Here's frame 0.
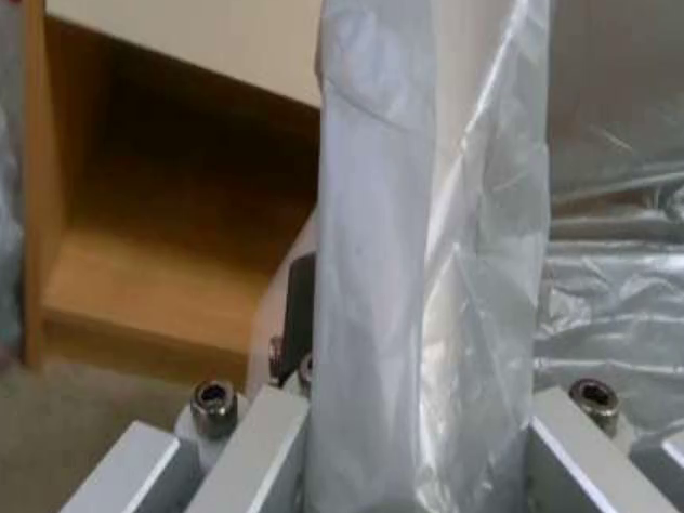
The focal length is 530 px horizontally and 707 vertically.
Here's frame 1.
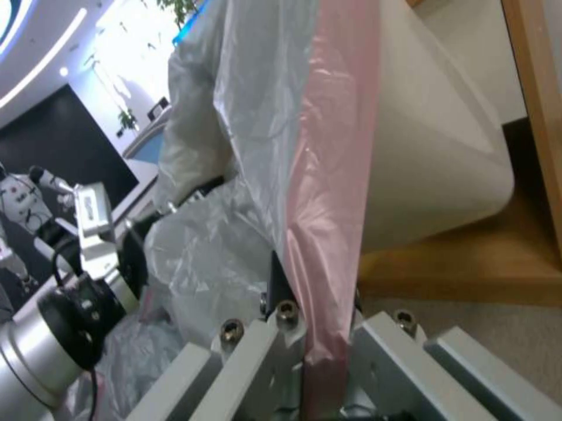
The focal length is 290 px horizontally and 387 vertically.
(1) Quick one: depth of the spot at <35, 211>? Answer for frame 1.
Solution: roughly 1.963m
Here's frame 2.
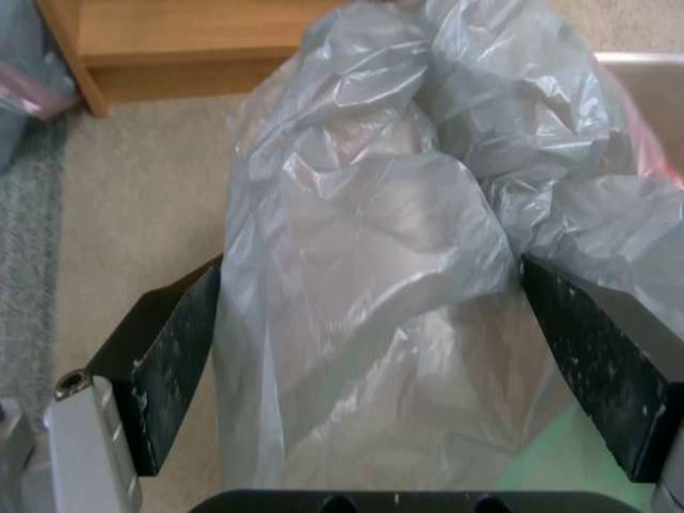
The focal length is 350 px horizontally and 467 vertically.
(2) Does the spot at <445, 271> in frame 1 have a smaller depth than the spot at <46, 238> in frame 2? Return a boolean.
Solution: false
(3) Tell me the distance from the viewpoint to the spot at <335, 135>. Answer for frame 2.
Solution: roughly 0.124m
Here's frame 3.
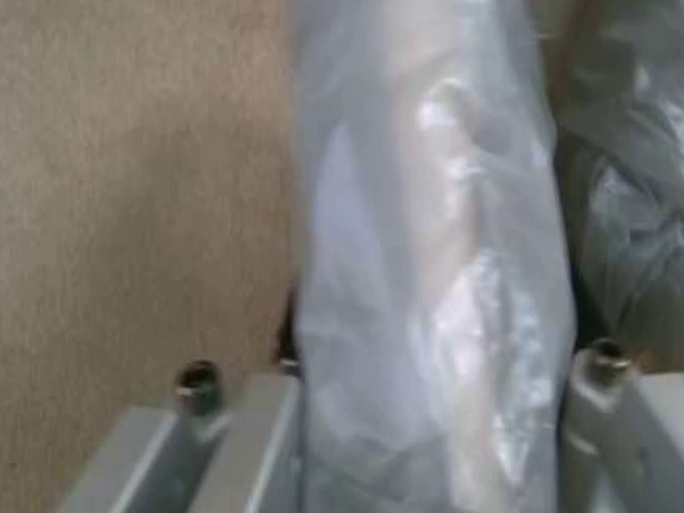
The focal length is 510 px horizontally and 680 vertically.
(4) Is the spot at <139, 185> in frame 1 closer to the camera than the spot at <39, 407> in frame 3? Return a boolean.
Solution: false
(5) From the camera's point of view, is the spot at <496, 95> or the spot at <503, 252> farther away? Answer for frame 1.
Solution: the spot at <503, 252>
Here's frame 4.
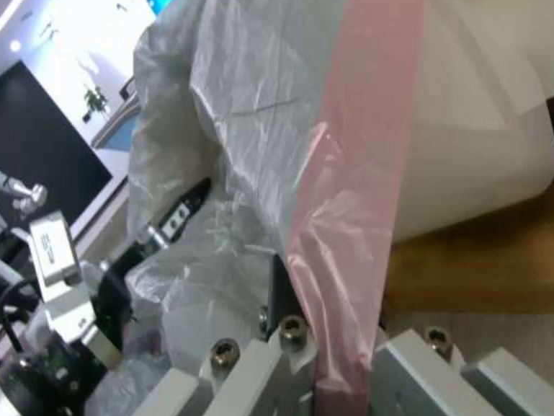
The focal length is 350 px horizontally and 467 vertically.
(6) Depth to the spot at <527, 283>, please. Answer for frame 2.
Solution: roughly 0.118m
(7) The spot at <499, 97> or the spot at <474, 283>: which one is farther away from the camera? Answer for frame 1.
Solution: the spot at <474, 283>
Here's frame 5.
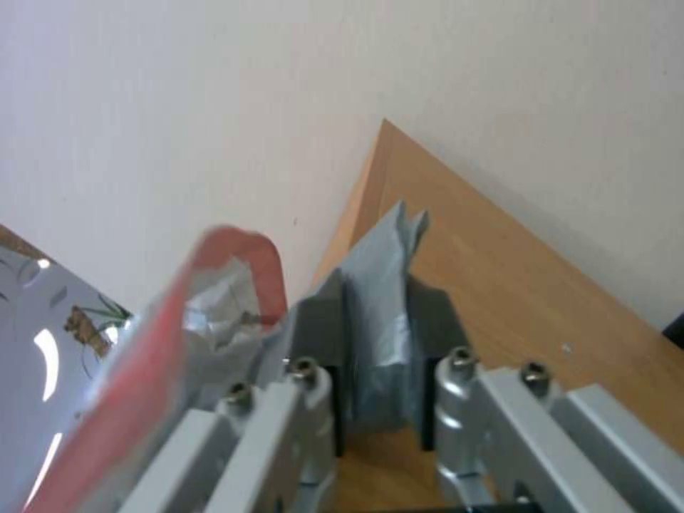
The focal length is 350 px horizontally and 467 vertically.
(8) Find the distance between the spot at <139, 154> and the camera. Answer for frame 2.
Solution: roughly 0.410m
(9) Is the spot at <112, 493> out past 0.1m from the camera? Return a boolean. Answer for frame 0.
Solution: false
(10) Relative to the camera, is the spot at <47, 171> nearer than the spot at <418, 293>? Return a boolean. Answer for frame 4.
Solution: false
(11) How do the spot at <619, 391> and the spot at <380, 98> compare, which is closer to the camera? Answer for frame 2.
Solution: the spot at <619, 391>
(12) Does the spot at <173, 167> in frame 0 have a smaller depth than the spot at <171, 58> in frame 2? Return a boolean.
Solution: false
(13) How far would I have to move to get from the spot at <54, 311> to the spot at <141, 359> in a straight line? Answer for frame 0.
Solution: roughly 0.089m
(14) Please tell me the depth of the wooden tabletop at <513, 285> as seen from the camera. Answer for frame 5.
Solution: roughly 0.257m
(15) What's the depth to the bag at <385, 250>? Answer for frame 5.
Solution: roughly 0.130m
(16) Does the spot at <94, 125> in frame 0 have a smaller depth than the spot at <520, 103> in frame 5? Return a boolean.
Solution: false
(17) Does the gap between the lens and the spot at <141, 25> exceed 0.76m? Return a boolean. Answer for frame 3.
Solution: false
